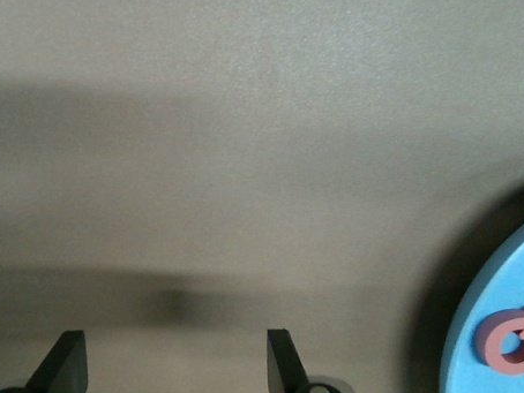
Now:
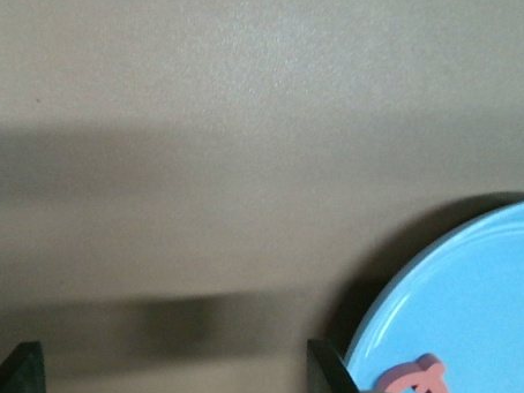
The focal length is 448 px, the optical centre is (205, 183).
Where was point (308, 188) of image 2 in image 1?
[456, 128]
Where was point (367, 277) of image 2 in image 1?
[492, 222]
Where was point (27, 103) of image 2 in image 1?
[211, 3]
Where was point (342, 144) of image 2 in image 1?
[495, 89]
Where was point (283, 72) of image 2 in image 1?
[456, 9]
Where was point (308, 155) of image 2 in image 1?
[463, 95]
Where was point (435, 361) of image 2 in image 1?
out of view
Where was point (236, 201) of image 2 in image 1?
[388, 130]
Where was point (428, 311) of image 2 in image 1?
out of view
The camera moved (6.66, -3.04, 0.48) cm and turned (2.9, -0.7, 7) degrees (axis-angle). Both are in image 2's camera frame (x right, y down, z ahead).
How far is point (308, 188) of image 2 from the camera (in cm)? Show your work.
Match in image 1: (456, 128)
Lens distortion: small
With the camera's turn undone = (456, 128) rotated by (-2.9, 0.7, -7) degrees = (454, 120)
Shift in x = 454 - 308 = 146 px
Pixels from centre = 454 - 205 = 249 px
Depth = (focal length * move right - pixels from centre * move ahead) / shift = (448 * 6.66 - 249 * 0.48) / 146 = (2983.68 - 119.52) / 146 = 2864.16 / 146 = 19.6 cm
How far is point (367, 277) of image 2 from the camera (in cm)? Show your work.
Match in image 1: (492, 222)
Lens distortion: small
With the camera's turn undone = (492, 222) rotated by (-2.9, 0.7, -7) degrees = (505, 209)
Shift in x = 505 - 367 = 138 px
Pixels from centre = 505 - 205 = 300 px
Depth = (focal length * move right - pixels from centre * move ahead) / shift = (448 * 6.66 - 300 * 0.48) / 138 = (2983.68 - 144) / 138 = 2839.68 / 138 = 20.6 cm
